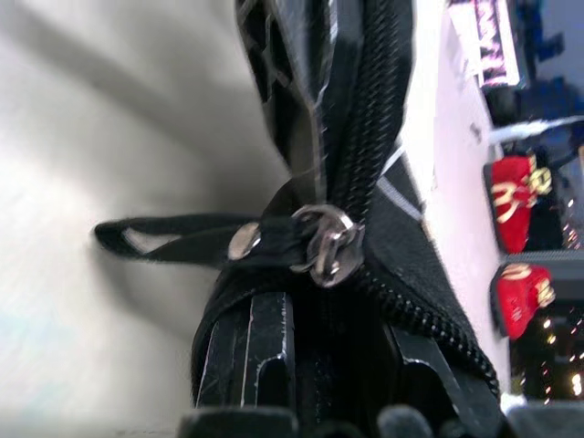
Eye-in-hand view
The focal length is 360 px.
Calculate the distance from the metal zipper slider at (328, 244) to the point at (75, 175).
I'd say 9.2cm.

Is the point at (327, 18) out past 10cm from the camera? (Y/N)
N

How far away does the metal zipper slider at (328, 244) sit from the point where this was shot?
About 6.4cm.

